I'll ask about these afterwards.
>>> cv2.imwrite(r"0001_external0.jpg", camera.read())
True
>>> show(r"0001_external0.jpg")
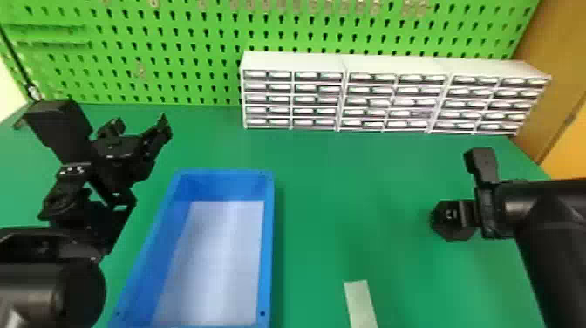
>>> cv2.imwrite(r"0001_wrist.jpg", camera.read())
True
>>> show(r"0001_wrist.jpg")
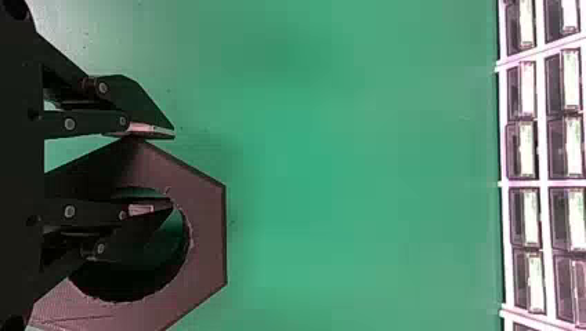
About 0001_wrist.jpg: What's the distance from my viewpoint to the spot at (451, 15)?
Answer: The spot at (451, 15) appears at a camera distance of 0.387 metres.
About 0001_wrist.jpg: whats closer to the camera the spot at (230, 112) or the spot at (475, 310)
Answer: Comparing the spot at (230, 112) with the spot at (475, 310), the nearer to the camera is the spot at (230, 112).
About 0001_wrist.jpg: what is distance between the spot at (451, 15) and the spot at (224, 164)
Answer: The distance separating the spot at (451, 15) and the spot at (224, 164) is roughly 0.351 metres.
